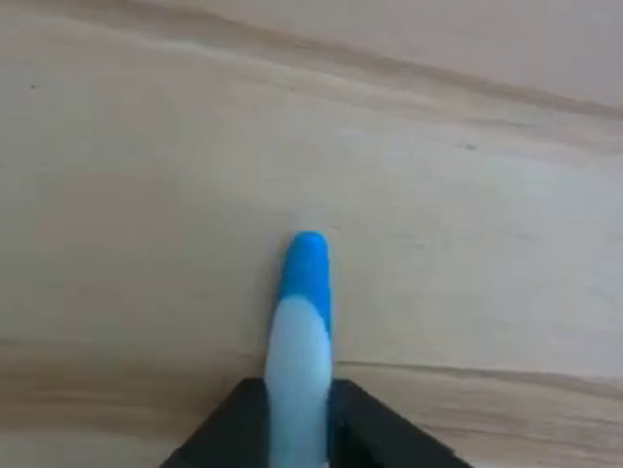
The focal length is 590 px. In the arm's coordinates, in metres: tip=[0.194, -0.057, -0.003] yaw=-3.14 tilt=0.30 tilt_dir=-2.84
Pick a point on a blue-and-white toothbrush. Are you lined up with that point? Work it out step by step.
Blue-and-white toothbrush: pixel (296, 361)
Where the gripper would land: (296, 403)
Offset right in the picture ≈ -0.001 m
Offset up in the picture ≈ 0.009 m
Picture right, in the arm's axes = (cos(yaw), sin(yaw)) = (cos(-3.14), sin(-3.14)) = (-1.000, -0.002)
Picture up, in the arm's axes = (-sin(yaw), cos(yaw)) = (0.002, -1.000)
Move = offset right × picture right + offset up × picture up = -0.001 × (-1.000, -0.002) + 0.009 × (0.002, -1.000) = (0.001, -0.009) m
New position = tip + move = (0.194, -0.057) + (0.001, -0.009) = (0.195, -0.066) m
Length of the move = √(0.001² + (-0.009)²) = 0.009 m
Lined up (within 0.02 m)? 0.009 < 0.02, so yes
